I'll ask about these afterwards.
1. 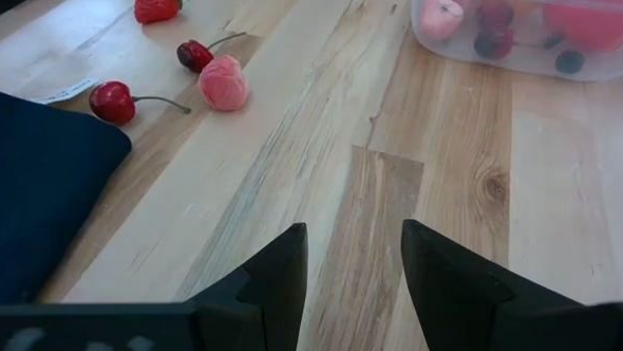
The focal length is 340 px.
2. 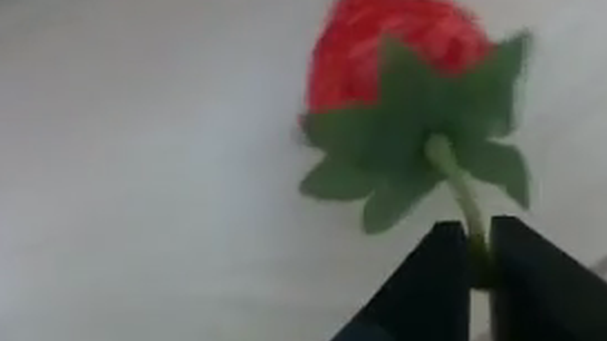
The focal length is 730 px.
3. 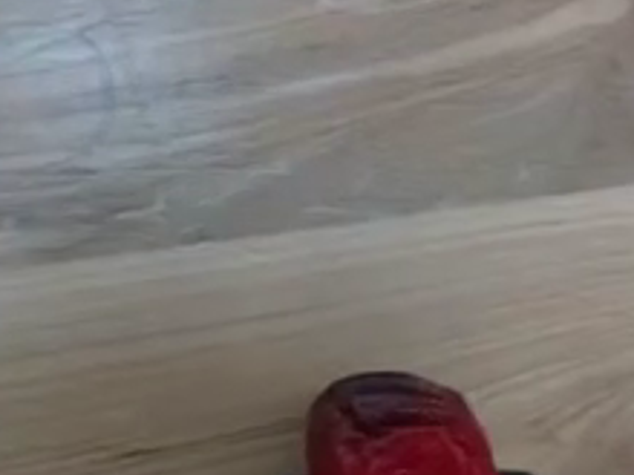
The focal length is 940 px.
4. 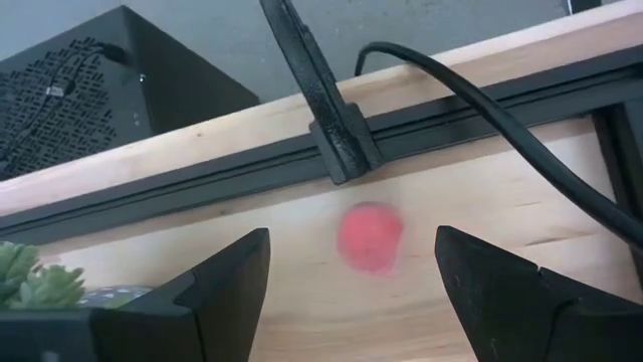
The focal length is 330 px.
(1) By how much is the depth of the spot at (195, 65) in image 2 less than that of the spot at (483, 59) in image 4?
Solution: 2.3 cm
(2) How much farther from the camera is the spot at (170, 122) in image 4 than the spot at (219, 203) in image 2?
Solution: 43.2 cm
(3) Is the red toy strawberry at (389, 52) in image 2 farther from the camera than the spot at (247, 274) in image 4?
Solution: Yes
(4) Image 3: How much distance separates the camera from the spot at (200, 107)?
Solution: 10.9 cm
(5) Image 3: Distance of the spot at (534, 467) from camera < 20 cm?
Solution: Yes
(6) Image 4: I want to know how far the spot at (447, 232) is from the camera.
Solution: 10.0 cm
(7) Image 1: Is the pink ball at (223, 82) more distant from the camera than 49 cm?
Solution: No
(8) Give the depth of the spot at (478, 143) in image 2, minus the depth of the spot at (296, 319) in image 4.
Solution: -6.1 cm
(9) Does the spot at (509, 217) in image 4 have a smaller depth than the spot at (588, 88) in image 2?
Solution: No
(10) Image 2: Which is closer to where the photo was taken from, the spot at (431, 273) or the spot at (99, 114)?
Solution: The spot at (431, 273)
